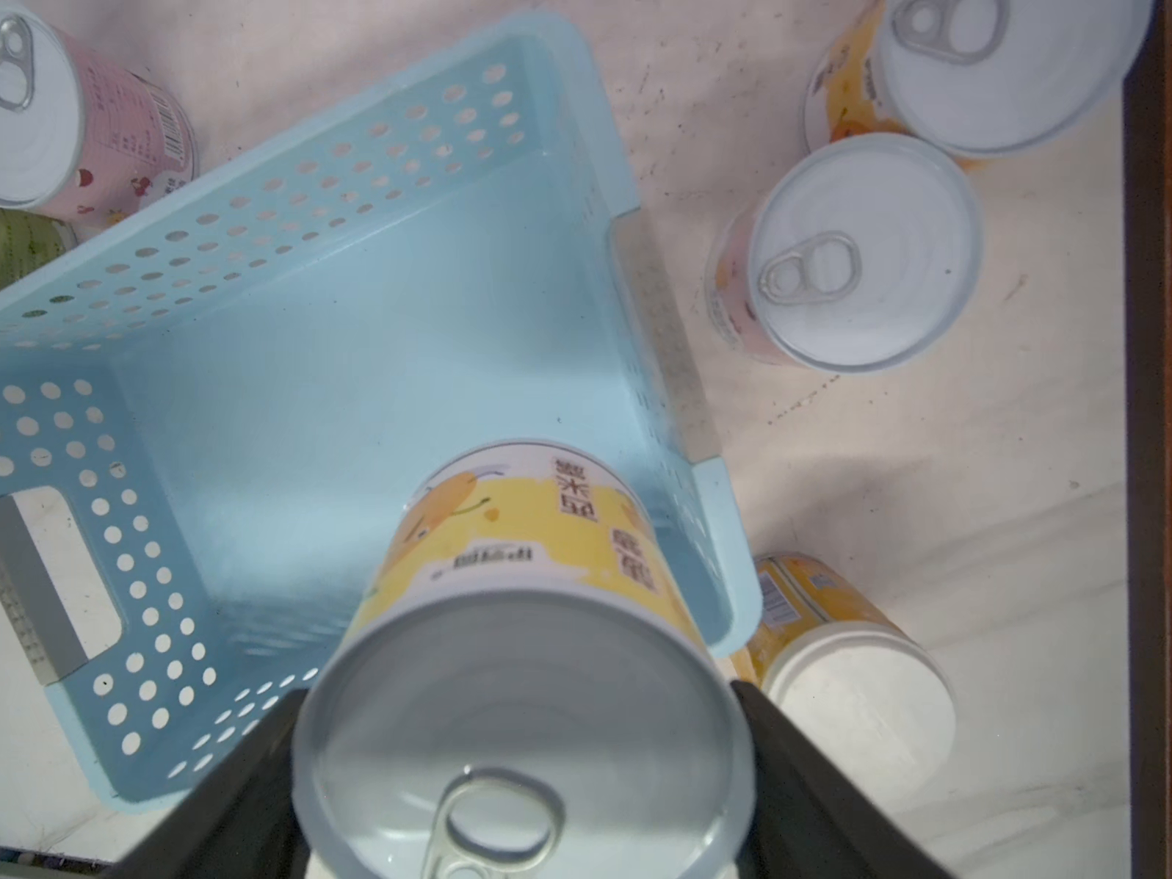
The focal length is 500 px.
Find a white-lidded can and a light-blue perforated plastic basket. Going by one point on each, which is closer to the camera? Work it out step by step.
White-lidded can: pixel (844, 267), depth ≈ 17.5 cm
Light-blue perforated plastic basket: pixel (359, 310), depth ≈ 25.8 cm
Compare the depths: 17.5 < 25.8
Closer to the camera: white-lidded can
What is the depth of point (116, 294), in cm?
21.9
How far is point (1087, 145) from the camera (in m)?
0.208
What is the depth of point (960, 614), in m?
0.243
